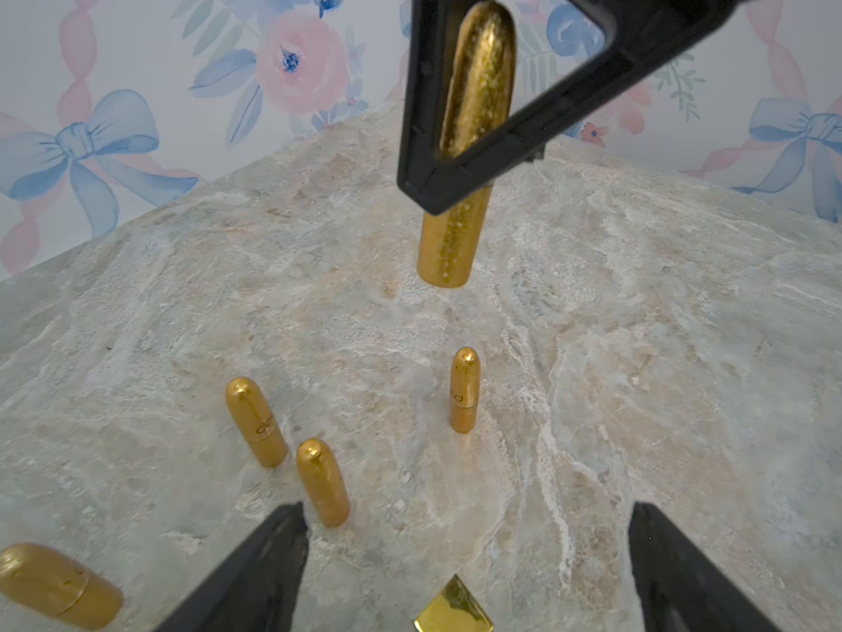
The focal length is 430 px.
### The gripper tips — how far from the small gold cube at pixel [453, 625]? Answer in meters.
About 0.101 meters.

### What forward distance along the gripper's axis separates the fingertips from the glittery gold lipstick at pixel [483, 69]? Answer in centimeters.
About 4.7 centimeters.

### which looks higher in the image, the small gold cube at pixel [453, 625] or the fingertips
The fingertips.

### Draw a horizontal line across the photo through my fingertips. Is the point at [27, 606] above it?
No.

